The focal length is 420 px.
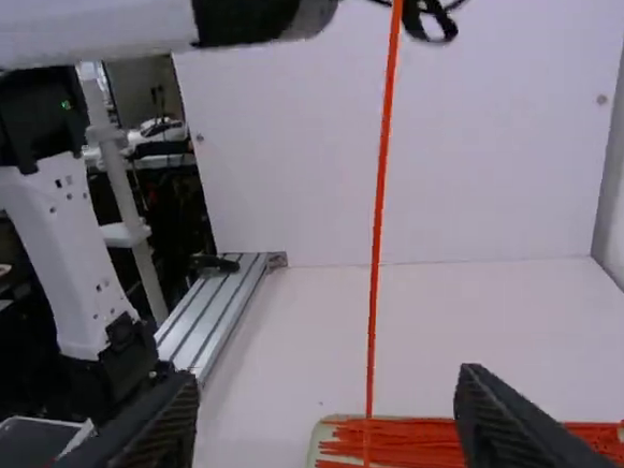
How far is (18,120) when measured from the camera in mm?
323

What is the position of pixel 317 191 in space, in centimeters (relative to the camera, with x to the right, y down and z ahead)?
(1.1, -8.4, 83.8)

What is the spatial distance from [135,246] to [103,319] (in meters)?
0.859

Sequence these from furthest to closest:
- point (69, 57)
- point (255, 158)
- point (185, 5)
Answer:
point (255, 158) > point (69, 57) > point (185, 5)

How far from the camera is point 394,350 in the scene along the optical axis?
2.098 ft

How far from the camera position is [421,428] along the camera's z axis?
0.499 m

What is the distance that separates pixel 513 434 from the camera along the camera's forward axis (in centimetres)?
6.7

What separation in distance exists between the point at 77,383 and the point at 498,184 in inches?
28.48

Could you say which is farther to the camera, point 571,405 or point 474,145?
point 474,145

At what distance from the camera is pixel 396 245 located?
0.858 meters

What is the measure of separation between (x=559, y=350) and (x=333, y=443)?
13.93 inches

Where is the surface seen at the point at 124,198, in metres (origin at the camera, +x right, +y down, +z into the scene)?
(-0.498, -0.096, 1.131)

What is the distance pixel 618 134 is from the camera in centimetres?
71.8

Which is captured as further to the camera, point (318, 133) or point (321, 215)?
point (321, 215)

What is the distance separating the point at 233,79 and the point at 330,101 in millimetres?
182

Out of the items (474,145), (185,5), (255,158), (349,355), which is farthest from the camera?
(255,158)

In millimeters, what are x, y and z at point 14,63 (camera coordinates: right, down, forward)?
(-200, -115, 289)

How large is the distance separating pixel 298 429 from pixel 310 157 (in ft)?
1.590

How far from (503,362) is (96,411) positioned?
516 millimetres

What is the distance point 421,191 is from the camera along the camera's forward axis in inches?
31.68

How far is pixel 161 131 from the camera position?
5.841ft

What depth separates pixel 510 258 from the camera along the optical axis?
0.832 meters
